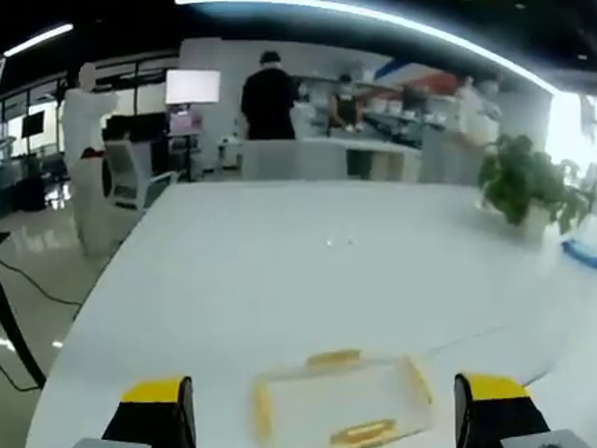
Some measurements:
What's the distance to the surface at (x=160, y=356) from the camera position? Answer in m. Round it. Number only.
0.31
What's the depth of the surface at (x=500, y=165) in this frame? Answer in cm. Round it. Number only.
68
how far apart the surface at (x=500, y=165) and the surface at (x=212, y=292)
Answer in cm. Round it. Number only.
80
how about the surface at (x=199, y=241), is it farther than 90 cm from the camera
No
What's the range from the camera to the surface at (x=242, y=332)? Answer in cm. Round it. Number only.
36
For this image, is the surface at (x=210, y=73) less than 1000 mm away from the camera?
No
